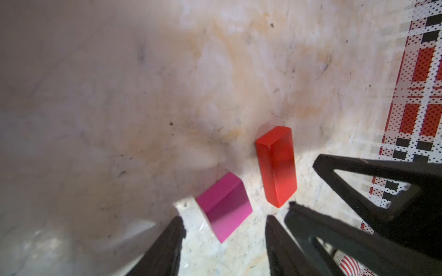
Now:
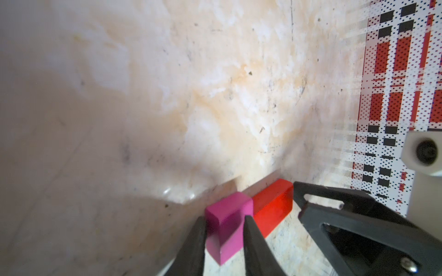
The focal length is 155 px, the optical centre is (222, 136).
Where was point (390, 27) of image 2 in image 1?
[437, 31]
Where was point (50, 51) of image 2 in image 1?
out of view
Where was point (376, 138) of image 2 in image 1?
[404, 153]
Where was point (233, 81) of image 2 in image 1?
[253, 26]
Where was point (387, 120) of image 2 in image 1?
[421, 134]
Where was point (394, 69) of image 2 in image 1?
[437, 78]
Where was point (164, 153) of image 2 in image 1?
[175, 70]
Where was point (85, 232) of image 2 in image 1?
[95, 113]
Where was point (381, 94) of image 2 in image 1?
[417, 104]
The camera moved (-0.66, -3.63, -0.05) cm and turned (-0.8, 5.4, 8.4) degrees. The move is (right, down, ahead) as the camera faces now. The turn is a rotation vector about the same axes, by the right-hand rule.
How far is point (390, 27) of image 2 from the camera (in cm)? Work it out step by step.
Same point in image 1: (437, 31)
Lens distortion: small, but non-square pixels can throw off triangulation
Depth by eye ≈ 38.0 cm
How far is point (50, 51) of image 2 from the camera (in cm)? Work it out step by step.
Same point in image 1: out of view, so can't triangulate
Depth by eye ≈ 4.8 cm
